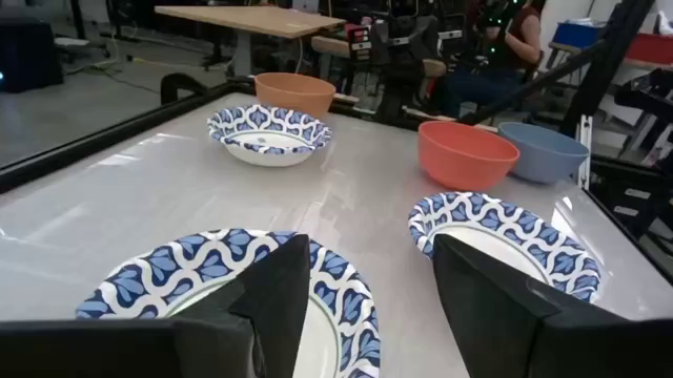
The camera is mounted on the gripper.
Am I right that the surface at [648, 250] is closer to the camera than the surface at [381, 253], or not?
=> No.
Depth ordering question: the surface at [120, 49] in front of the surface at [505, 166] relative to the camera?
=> No.
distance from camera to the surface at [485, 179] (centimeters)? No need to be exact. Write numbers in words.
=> Fifty-two centimetres.
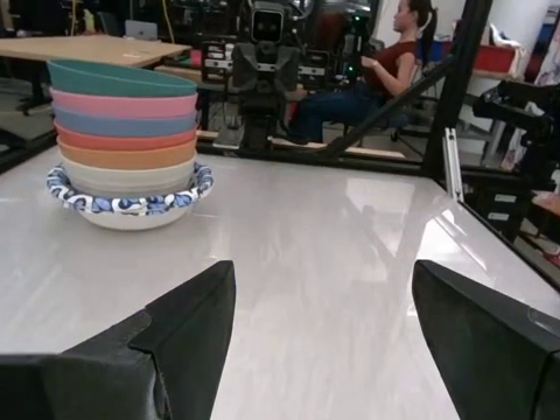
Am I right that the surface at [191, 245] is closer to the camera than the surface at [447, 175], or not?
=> Yes.
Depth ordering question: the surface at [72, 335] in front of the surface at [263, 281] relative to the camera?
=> Yes.
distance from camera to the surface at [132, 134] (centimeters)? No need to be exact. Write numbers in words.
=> Forty centimetres.
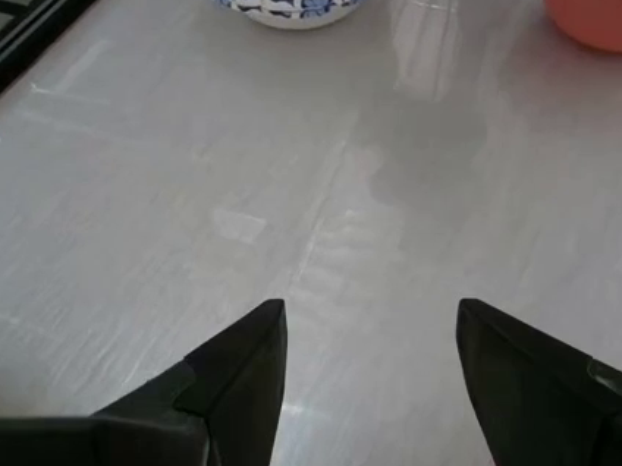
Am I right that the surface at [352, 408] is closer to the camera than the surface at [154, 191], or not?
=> Yes.
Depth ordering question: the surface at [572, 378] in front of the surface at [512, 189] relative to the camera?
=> Yes.
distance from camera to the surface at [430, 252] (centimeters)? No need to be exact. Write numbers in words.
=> Thirty-four centimetres.
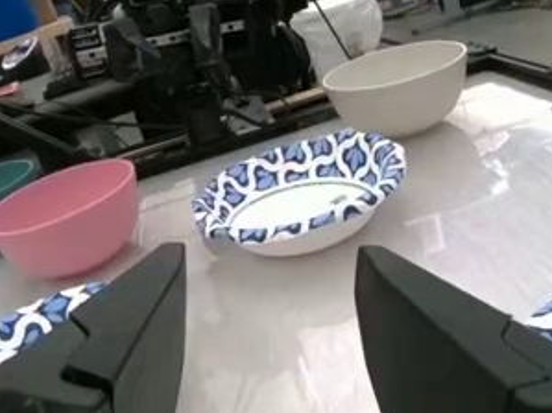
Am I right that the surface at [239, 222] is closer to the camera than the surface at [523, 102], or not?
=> Yes.
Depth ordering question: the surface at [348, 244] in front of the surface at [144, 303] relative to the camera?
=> No.
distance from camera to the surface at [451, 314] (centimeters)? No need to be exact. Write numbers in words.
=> Eight centimetres.
